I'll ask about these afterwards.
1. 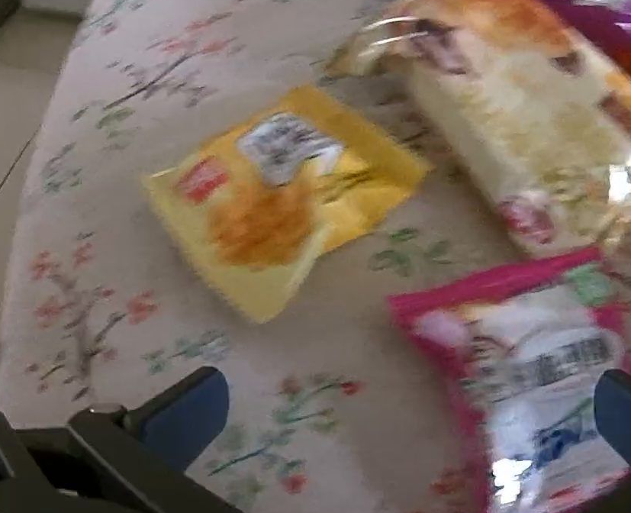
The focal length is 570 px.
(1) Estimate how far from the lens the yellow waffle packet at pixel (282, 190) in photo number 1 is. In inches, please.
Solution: 7.2 inches
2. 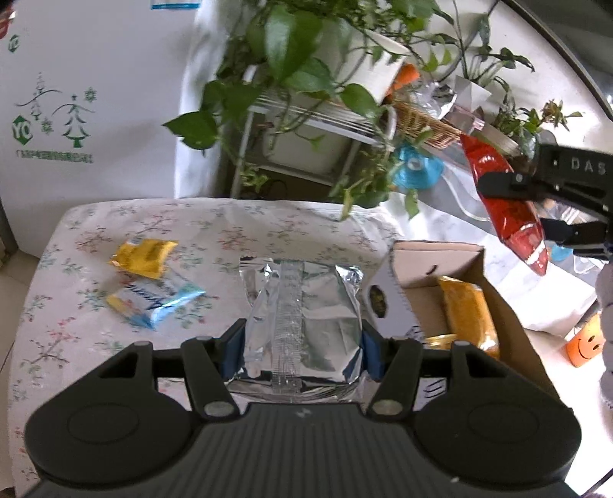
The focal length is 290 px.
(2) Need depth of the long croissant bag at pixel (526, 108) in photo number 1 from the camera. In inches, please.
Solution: 6.6 inches
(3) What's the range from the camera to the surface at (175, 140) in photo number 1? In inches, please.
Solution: 8.4 inches
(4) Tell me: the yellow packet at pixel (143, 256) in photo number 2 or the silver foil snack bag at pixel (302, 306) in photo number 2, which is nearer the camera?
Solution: the silver foil snack bag
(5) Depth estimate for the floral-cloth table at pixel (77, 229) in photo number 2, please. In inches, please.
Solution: 11.8 inches
